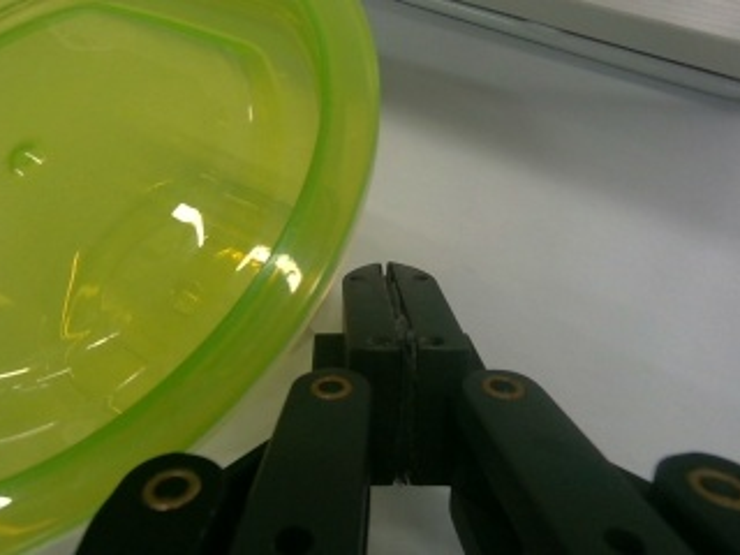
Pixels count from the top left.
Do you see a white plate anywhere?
no
Estimate the distance from the camera to the point at 706,440. Report lengths in cm. Number only.
10.4
